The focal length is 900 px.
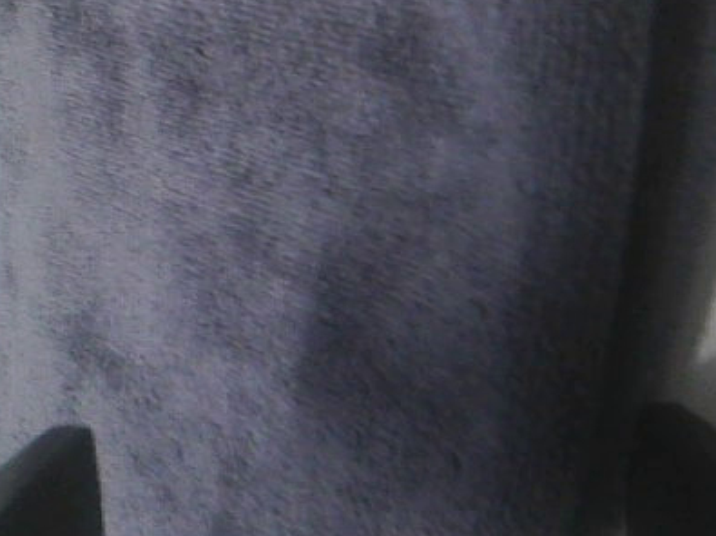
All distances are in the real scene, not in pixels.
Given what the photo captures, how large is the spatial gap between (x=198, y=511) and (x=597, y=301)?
8.8 centimetres

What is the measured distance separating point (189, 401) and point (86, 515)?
0.049 m

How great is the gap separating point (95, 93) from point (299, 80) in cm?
5.1

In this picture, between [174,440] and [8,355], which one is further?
[8,355]

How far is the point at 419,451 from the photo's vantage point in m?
0.129

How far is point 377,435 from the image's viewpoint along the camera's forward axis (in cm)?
13.4

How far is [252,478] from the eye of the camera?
0.154 meters

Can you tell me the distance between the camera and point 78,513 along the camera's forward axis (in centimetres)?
11.0

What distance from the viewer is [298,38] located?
0.428 feet

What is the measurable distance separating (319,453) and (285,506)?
0.045 ft

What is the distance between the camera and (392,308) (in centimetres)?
12.8

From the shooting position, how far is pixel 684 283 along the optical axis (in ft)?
0.382

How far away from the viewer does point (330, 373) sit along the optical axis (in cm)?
13.8

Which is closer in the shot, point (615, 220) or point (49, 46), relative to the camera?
point (615, 220)

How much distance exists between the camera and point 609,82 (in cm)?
10.1

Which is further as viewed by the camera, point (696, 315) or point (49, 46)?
point (49, 46)

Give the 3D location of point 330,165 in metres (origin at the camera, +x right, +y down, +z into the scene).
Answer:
(-0.004, -0.015, 0.131)

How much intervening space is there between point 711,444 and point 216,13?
0.092 meters

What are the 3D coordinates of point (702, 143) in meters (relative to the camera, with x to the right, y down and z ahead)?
(0.042, -0.015, 0.110)

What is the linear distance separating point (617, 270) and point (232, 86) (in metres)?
0.066

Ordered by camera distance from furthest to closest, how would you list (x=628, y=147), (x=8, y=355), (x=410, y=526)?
(x=8, y=355) > (x=410, y=526) > (x=628, y=147)

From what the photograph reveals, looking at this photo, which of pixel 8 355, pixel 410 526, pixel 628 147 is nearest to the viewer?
pixel 628 147

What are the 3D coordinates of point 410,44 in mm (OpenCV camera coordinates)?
(7, -29, 119)
